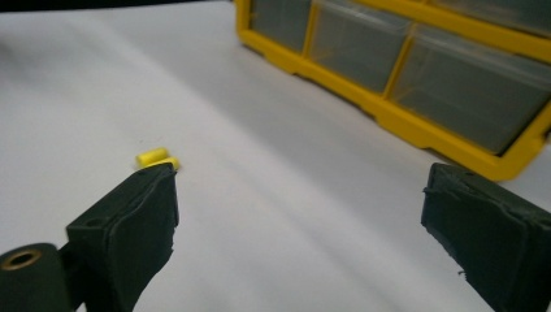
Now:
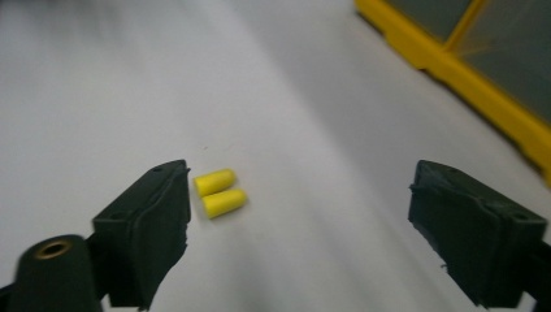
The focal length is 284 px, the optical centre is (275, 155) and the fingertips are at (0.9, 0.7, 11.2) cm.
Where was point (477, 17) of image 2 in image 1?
[314, 34]
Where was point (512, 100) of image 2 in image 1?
[349, 80]
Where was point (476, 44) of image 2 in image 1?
[322, 52]
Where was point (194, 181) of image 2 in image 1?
[137, 157]
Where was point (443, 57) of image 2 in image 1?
[304, 62]
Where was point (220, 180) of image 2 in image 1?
[157, 153]
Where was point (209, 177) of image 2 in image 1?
[149, 152]
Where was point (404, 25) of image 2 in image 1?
[275, 46]
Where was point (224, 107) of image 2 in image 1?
[149, 115]
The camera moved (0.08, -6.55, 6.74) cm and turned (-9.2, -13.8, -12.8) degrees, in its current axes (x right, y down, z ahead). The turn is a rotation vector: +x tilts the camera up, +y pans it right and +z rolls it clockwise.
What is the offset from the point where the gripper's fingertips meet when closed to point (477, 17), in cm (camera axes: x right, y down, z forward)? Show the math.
In image 1: (314, 34)
Lens distortion: small
Corrected for the turn = (314, 34) rotated by (9.2, 13.8, 12.8) degrees = (431, -15)
Shift in x = 431 - 477 = -46 px
Pixels from centre = 431 - 275 = 156 px
Depth = (focal length * move right - pixels from centre * move ahead) / shift = (284 * 0.08 - 156 * 6.74) / (-46) = (22.72 - 1051.44) / (-46) = -1028.72 / (-46) = 22.4 cm
Right of the camera ~ 16.2 cm
Down from the camera ~ -11.0 cm
Offset = (right, down, depth) - fingertips = (16.2, -11.0, 22.4) - (0.9, 0.7, 11.2) = (15.3, -11.7, 11.2) cm
Between the fingers? no
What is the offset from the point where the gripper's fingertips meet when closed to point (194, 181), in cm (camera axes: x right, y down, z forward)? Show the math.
In image 1: (137, 157)
Lens distortion: small
Corrected for the turn = (137, 157) rotated by (9.2, 13.8, 12.8) degrees = (220, 91)
Shift in y = 91 - 181 = -90 px
Pixels from centre = 91 - 155 = -64 px
Depth = (focal length * move down - pixels from centre * move ahead) / shift = (284 * (-6.55) - (-64) * 6.74) / (-90) = (-1860.2 - (-431.36)) / (-90) = -1428.84 / (-90) = 15.9 cm
Right of the camera = (x - centre x) * depth / focal length = (194 - 275) * 15.9 / 284 = -4.5 cm
Down from the camera = (y - centre y) * depth / focal length = (181 - 155) * 15.9 / 284 = 1.5 cm
Offset = (right, down, depth) - fingertips = (-4.5, 1.5, 15.9) - (0.9, 0.7, 11.2) = (-5.4, 0.8, 4.7) cm
Between the fingers? no
